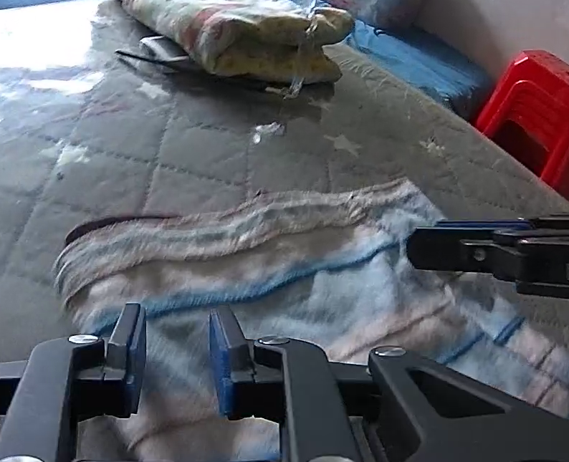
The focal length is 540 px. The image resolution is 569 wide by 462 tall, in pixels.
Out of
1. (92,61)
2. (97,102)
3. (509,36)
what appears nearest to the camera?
(97,102)

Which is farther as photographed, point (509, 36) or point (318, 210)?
point (509, 36)

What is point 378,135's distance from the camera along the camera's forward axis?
414 millimetres

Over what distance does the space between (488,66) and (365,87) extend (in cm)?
139.4

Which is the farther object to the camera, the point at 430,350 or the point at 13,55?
the point at 13,55

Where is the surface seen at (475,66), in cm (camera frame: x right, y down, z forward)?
(65.5, -52.5, 163.9)

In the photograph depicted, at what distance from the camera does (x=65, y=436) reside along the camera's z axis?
0.221 feet

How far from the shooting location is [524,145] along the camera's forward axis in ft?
4.469

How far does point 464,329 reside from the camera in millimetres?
237

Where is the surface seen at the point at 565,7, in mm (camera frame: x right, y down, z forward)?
(916, -658, 1401)

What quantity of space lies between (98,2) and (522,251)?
0.453 metres

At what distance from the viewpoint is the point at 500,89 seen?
4.396ft

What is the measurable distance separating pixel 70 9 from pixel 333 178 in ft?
0.978

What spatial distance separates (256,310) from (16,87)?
242 millimetres

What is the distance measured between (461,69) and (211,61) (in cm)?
139.2

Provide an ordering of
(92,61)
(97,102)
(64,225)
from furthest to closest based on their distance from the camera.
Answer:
(92,61)
(97,102)
(64,225)

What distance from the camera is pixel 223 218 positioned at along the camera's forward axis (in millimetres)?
239

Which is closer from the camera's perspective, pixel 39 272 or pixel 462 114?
pixel 39 272

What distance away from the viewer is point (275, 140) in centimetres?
36.3

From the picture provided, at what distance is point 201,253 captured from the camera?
218mm

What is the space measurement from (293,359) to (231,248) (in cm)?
12.9

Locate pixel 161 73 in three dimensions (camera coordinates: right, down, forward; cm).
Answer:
(-9.3, -12.1, 39.0)

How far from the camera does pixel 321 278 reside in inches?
8.98
